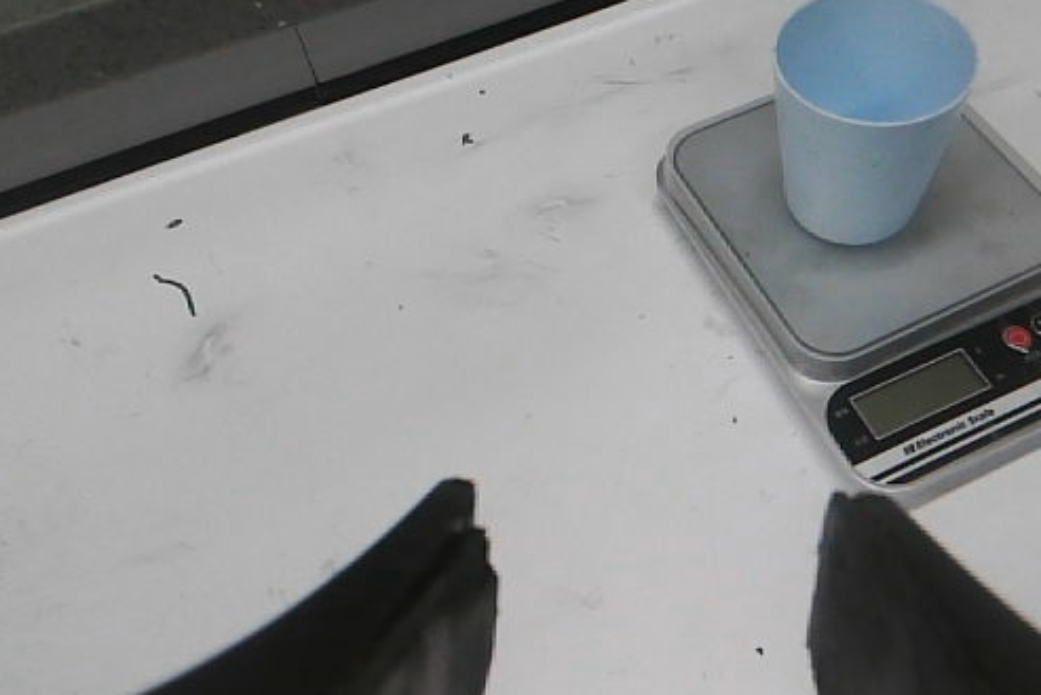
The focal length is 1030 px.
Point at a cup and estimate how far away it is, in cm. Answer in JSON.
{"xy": [873, 70], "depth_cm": 42.6}
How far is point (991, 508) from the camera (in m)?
0.408
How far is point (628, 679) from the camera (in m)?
0.374
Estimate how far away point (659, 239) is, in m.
0.494
